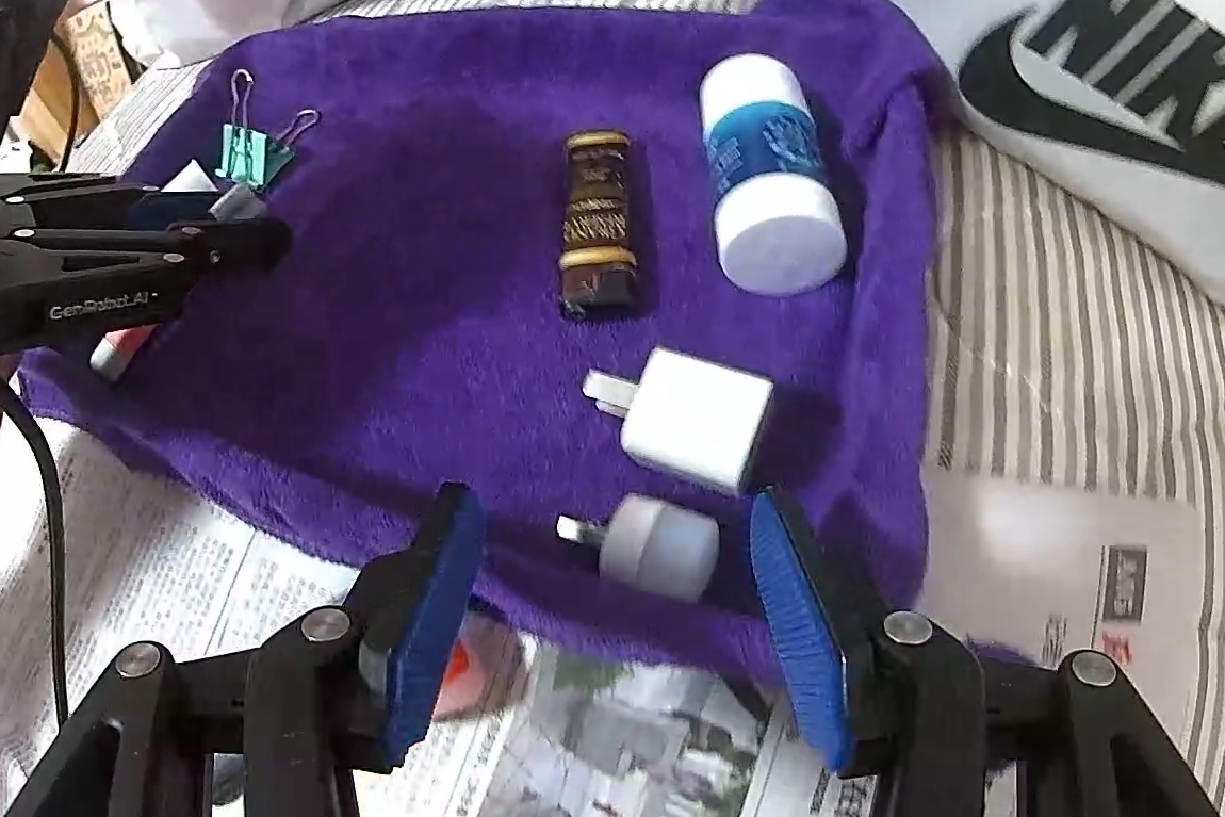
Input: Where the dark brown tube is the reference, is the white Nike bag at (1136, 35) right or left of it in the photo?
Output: right
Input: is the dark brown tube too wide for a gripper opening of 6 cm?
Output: No
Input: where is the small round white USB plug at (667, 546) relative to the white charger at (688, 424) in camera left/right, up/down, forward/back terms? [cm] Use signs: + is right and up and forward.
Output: [-0.5, -2.5, -1.2]
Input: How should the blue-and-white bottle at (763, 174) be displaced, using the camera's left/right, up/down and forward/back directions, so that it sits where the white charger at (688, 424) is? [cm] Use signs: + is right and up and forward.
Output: [-2.4, -6.4, -2.7]
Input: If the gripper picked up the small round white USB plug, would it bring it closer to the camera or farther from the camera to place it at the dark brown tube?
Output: farther
